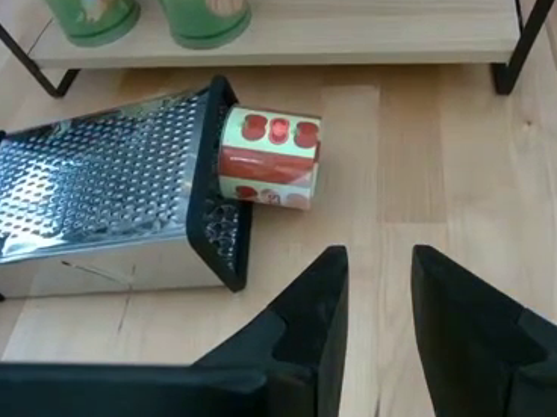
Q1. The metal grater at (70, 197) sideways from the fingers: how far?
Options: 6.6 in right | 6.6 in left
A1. 6.6 in left

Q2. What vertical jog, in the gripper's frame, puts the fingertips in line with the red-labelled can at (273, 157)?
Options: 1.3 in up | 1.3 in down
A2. 1.3 in down

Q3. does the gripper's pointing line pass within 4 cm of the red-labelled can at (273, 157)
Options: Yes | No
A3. No

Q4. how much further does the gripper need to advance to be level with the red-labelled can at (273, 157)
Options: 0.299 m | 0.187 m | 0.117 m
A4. 0.187 m

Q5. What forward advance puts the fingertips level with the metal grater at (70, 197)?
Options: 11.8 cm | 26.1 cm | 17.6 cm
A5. 17.6 cm

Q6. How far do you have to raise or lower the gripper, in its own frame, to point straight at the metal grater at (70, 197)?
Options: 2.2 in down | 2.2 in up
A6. 2.2 in down

